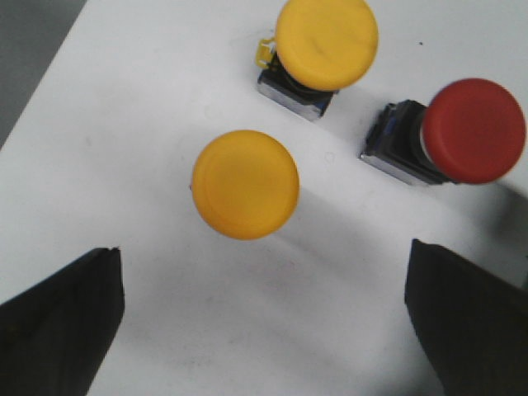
Turning the camera which way, right or left, would fail to move the red button at (473, 127) toward the centre of the frame?
Answer:
Left.
Suppose someone at the camera is told the red button at (473, 127) is leftward of the yellow button at (244, 175). Were they told the truth?
Answer:
No.
